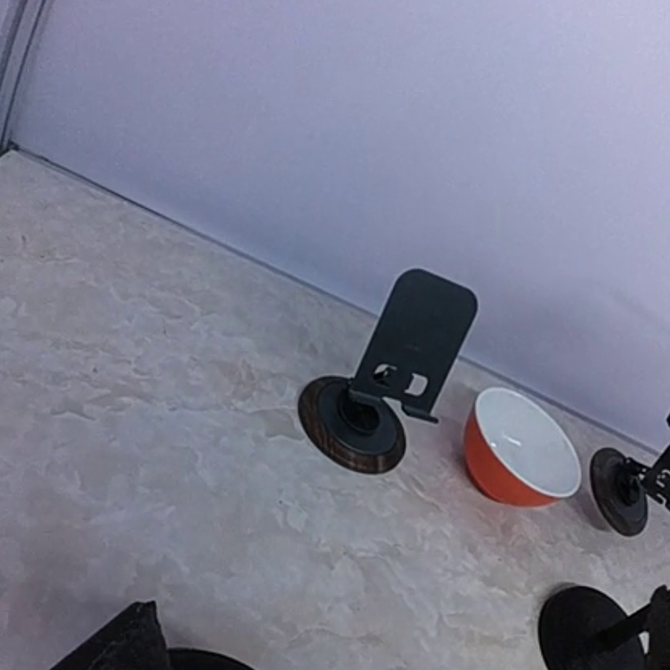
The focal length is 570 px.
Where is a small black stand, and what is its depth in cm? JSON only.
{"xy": [350, 422], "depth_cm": 42.3}
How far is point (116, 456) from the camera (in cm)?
30.3
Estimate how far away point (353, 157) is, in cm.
51.6
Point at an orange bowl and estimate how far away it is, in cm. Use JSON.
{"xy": [524, 430], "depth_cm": 50.7}
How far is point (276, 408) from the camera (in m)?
0.406
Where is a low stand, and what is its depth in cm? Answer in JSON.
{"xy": [593, 651], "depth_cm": 37.1}
